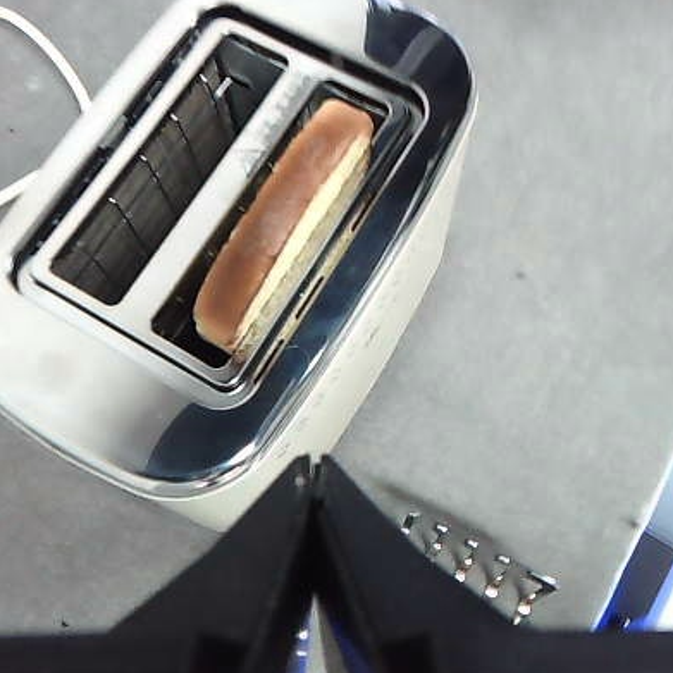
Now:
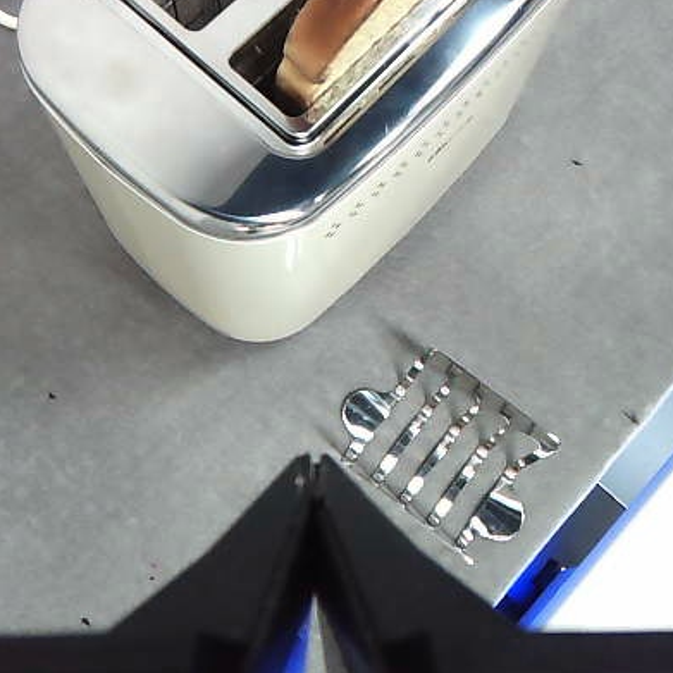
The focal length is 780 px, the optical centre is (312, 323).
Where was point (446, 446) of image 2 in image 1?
hidden
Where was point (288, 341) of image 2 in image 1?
hidden
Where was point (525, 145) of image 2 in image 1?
[468, 269]
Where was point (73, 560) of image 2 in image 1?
out of view
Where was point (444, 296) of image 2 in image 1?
[423, 437]
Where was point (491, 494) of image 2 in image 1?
hidden
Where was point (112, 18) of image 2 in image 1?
[37, 310]
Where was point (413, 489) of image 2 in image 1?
hidden
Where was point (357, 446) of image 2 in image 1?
hidden
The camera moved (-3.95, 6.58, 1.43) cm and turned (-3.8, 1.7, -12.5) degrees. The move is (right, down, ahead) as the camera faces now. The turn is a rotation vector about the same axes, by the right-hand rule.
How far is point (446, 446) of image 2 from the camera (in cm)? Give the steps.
Match in image 1: hidden, so can't triangulate
Estimated depth ≈ 44.2 cm
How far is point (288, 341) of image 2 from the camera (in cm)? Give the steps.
Match in image 1: hidden, so can't triangulate
Estimated depth ≈ 45.6 cm
